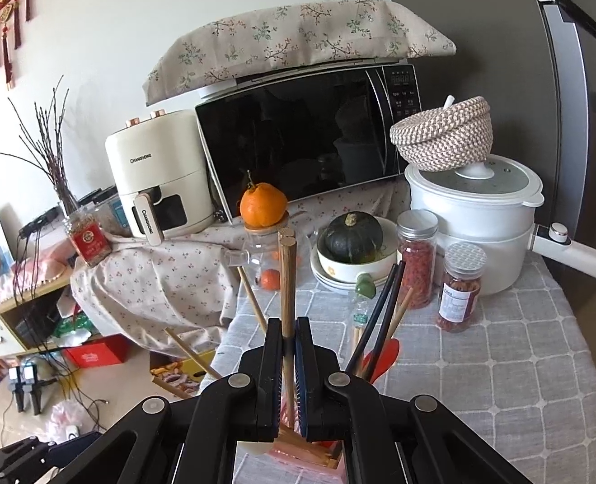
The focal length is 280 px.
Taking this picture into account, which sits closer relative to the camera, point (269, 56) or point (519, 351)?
point (519, 351)

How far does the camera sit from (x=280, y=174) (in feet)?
1.74

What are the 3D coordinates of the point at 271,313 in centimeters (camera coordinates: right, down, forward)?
(-4.5, 12.1, 46.4)

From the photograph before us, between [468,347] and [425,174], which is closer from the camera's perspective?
[468,347]

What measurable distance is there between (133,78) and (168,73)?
0.42m

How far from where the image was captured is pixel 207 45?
1.215ft

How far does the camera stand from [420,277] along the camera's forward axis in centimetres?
36.7

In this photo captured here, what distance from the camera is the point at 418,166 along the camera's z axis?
0.39 m

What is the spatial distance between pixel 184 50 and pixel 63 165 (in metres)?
0.61

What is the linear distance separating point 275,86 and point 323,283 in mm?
361

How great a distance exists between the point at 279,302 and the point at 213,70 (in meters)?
0.42

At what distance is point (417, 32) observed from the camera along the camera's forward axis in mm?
389

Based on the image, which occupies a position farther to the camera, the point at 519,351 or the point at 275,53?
the point at 275,53

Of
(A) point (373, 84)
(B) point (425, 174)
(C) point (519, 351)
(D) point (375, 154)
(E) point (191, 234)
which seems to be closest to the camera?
(C) point (519, 351)

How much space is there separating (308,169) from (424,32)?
0.38 metres

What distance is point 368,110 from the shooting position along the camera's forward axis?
0.49 metres

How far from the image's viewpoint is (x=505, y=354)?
27.8 centimetres

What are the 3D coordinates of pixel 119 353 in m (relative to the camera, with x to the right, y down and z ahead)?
(-0.654, 0.405, 0.811)

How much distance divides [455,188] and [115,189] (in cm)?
76.0

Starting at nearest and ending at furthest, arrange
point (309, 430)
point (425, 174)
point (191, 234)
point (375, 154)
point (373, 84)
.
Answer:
point (309, 430), point (425, 174), point (373, 84), point (375, 154), point (191, 234)

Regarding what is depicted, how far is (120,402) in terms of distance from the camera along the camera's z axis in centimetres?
65.9

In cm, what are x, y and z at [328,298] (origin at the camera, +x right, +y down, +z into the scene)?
(5.2, 9.6, 46.5)

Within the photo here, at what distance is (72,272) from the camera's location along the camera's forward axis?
614 mm
